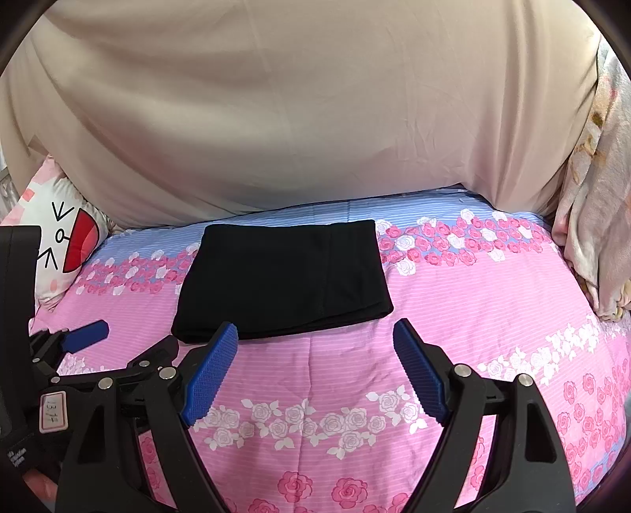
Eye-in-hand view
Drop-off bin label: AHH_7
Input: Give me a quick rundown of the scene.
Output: A folded black garment lies on a pink and blue floral bedsheet, with a large beige cloth draped behind it. A cartoon-face pillow sits on the left and a pale patterned blanket hangs on the right. Black gripper arms with blue pads reach in from the bottom and left.
Input: Does the camera see pixel (300, 430) from a shorter distance than the beige sheet at (296, 118)? True or false?
Output: true
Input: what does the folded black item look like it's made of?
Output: Fabric
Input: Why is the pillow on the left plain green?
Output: It isn't green; it's white and pink with a cartoon face that has a red mouth.
Input: What's the range from the camera to the pants at (284, 276)? Roughly is fine. Tell me briefly.
Output: Close to 13 inches.
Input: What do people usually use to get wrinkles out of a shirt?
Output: An iron
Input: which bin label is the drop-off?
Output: AHH_7
